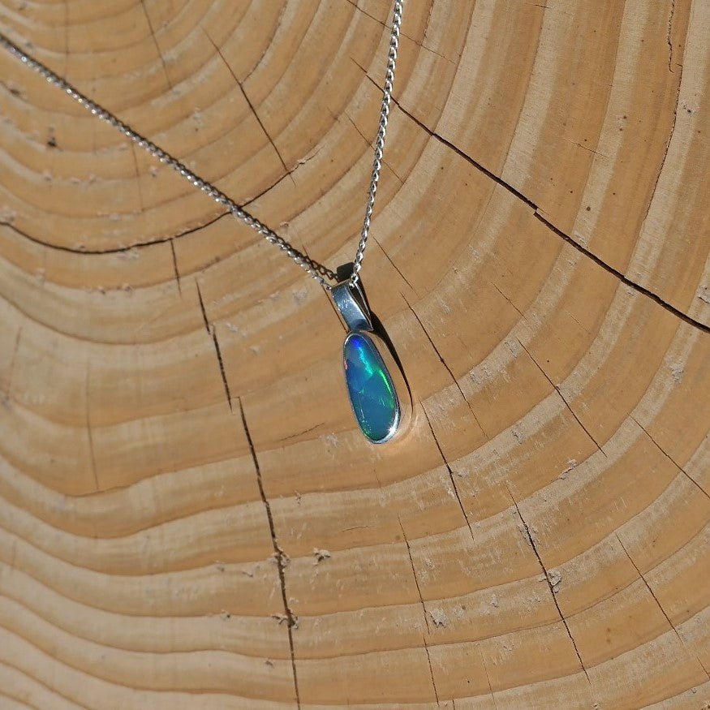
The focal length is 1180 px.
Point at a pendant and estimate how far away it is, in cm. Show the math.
Pixel: (370, 371)
Endpoints: (344, 281), (389, 439)
Span in pixels = √((389 − 344)² + (439 − 281)²) = 164 px
True span ≈ 2.3 cm
Distance from the camera = focal length × true span ÷ span in pixels = 1180 × 2.3 ÷ 164 = 16.5 cm
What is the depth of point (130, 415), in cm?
18.2
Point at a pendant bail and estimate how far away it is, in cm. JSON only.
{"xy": [352, 306], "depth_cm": 16.8}
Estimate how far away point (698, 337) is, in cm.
14.9
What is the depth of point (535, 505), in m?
0.158
